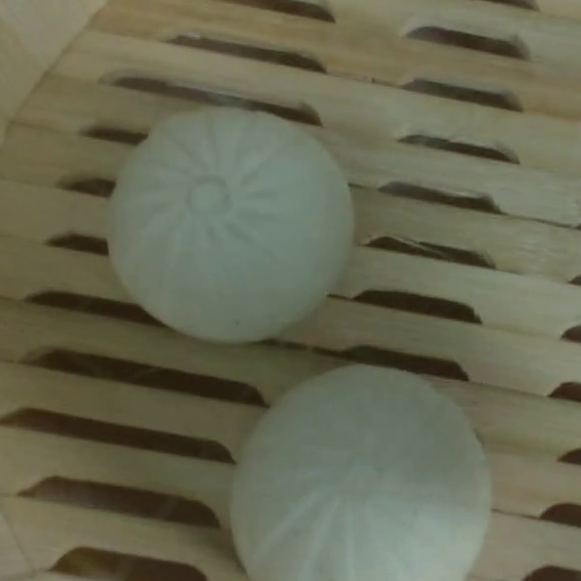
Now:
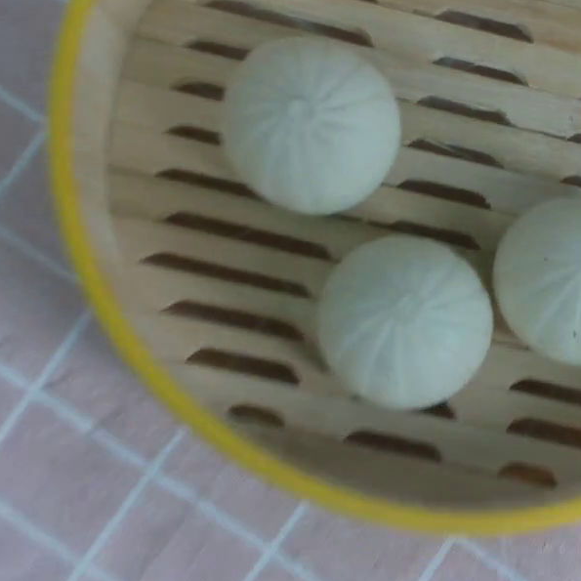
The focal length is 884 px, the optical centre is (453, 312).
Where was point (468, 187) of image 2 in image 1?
[449, 296]
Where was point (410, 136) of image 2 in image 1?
[369, 232]
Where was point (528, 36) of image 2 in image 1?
[517, 105]
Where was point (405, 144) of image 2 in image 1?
[363, 242]
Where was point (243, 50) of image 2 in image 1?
[148, 131]
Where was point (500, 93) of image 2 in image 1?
[485, 174]
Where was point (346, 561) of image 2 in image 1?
out of view
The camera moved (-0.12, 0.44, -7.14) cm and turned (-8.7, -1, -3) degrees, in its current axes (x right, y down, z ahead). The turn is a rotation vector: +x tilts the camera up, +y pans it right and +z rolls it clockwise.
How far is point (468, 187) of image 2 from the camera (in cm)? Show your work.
In image 1: (449, 296)
Lens distortion: small
Without the rotation = (449, 296) rotated by (8.7, 1, 3) degrees = (469, 161)
Shift in y = 161 - 187 = -26 px
Pixels from centre = 161 - 312 = -151 px
Depth = (focal length * move down - pixels from centre * move ahead) / shift = (884 * 0.44 - (-151) * (-7.14)) / (-26) = (388.96 - 1078.14) / (-26) = -689.18 / (-26) = 26.5 cm
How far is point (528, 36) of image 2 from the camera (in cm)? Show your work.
In image 1: (517, 105)
Lens distortion: small
Without the rotation = (517, 105) rotated by (8.7, 1, 3) degrees = (551, -39)
Shift in y = -39 - 36 = -75 px
Pixels from centre = -39 - 312 = -351 px
Depth = (focal length * move down - pixels from centre * move ahead) / shift = (884 * 0.44 - (-351) * (-7.14)) / (-75) = (388.96 - 2506.14) / (-75) = -2117.18 / (-75) = 28.2 cm
